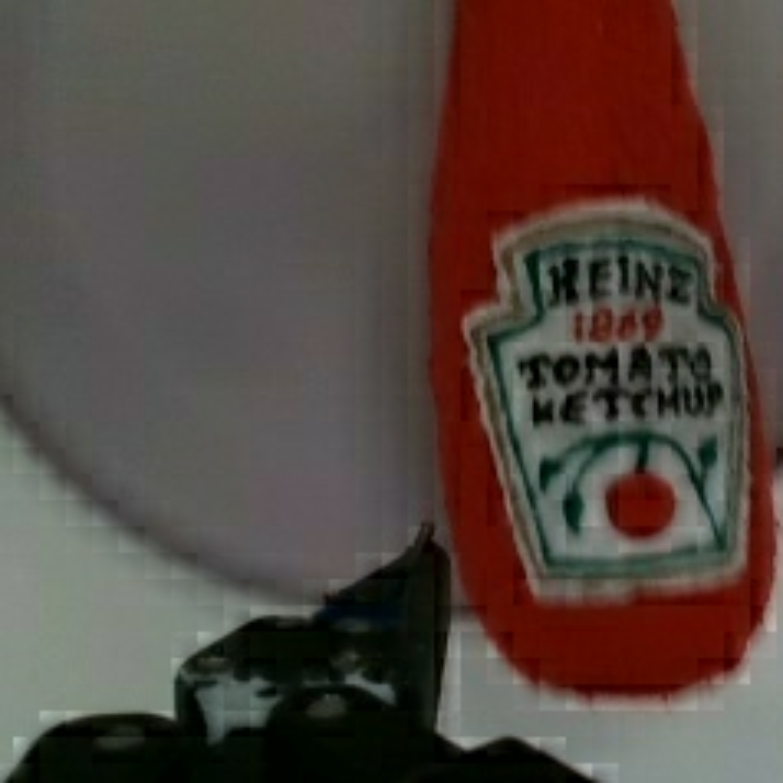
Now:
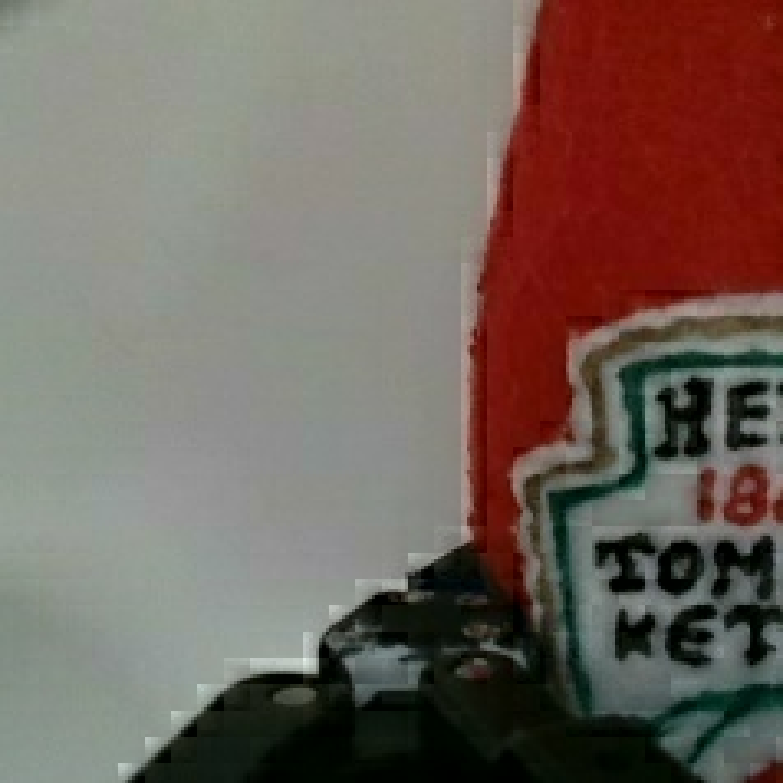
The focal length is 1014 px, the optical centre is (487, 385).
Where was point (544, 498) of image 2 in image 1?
moved
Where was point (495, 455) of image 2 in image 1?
moved
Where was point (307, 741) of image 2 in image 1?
on the gripper
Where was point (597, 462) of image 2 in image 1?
moved
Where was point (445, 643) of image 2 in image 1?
on the gripper
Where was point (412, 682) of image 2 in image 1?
on the gripper
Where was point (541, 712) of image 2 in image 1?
on the gripper
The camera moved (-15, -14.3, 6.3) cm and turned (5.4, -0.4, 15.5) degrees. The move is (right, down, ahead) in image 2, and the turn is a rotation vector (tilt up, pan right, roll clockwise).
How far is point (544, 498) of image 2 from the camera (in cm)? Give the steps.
Match in image 1: it moved, so can't triangulate
Depth ≈ 13.3 cm
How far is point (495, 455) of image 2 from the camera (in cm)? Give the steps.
Match in image 1: it moved, so can't triangulate
Depth ≈ 14.1 cm
